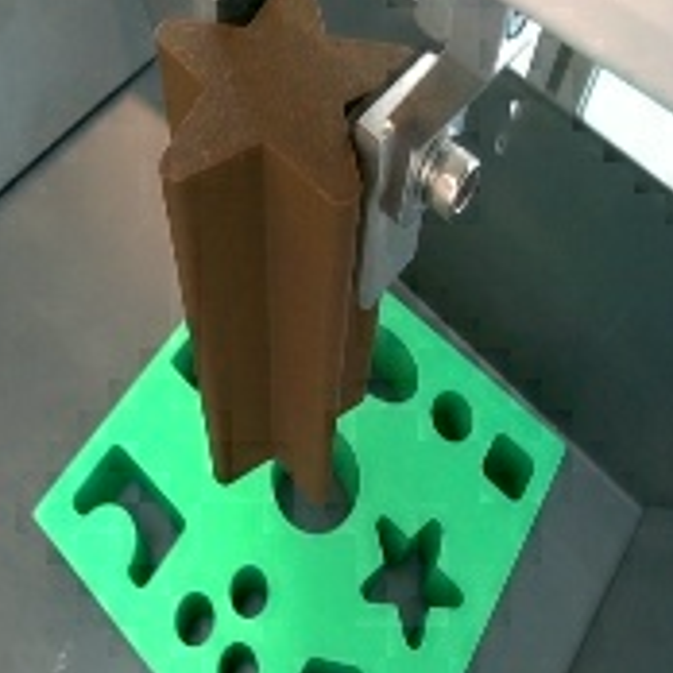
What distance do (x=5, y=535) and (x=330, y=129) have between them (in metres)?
0.37

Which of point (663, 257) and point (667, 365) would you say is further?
point (667, 365)

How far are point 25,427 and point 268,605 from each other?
20.8 centimetres

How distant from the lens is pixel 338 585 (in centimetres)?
34.1

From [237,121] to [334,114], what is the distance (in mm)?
19

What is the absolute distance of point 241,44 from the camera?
0.13 meters

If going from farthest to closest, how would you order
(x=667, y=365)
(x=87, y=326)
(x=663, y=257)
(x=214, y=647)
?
(x=87, y=326)
(x=667, y=365)
(x=663, y=257)
(x=214, y=647)

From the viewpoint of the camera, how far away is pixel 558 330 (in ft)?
1.37

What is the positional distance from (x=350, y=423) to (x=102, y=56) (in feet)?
1.15

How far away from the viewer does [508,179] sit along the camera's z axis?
0.40 metres

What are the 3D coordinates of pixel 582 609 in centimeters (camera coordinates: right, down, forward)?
(15.5, 13.0, 40.0)

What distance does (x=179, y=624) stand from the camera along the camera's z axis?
1.109 ft

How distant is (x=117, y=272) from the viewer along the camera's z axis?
0.47 m

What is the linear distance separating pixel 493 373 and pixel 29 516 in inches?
13.35

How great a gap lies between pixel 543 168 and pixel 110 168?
34.6cm

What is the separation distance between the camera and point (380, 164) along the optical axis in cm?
11.4

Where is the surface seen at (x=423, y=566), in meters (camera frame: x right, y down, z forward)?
(0.054, 0.108, 0.385)

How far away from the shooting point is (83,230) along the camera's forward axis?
0.48 meters

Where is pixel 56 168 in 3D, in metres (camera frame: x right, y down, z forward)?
(-0.242, -0.109, 0.499)

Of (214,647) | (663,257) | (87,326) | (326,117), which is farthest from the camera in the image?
(87,326)

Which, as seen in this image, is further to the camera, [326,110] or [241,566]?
[241,566]

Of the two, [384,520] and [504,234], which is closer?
[384,520]

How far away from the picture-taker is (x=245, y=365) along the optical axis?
148 millimetres
